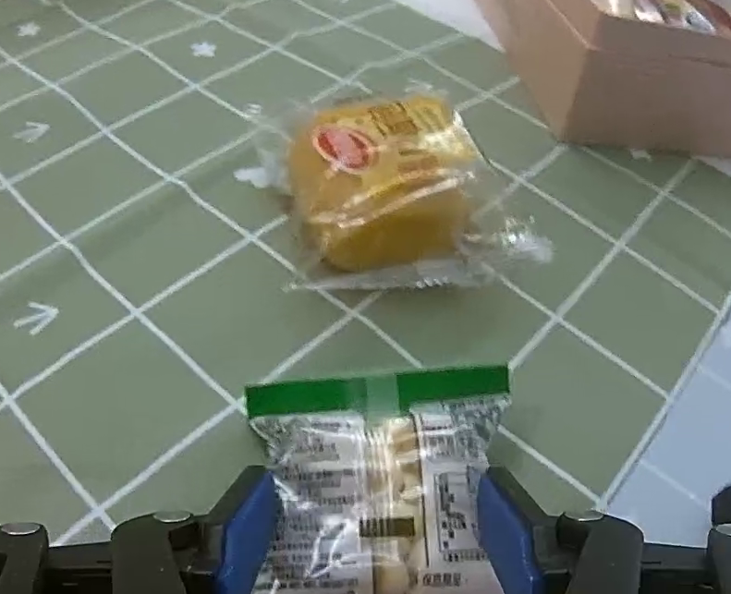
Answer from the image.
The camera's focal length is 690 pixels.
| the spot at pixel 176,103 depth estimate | 0.294 m |
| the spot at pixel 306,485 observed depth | 0.145 m |
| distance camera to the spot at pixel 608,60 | 0.270 m |
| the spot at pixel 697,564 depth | 0.085 m |
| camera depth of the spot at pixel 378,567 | 0.137 m |
